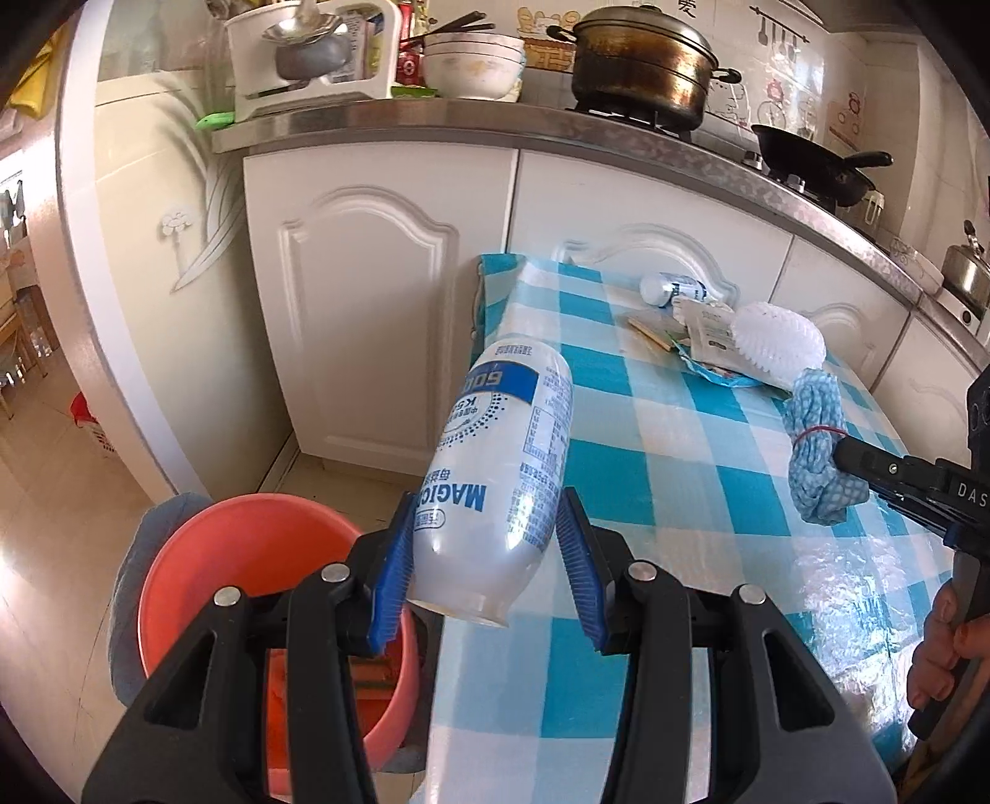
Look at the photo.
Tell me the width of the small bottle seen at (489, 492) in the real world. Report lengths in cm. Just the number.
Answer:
3.8
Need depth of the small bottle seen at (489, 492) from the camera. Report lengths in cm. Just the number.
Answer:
9.6
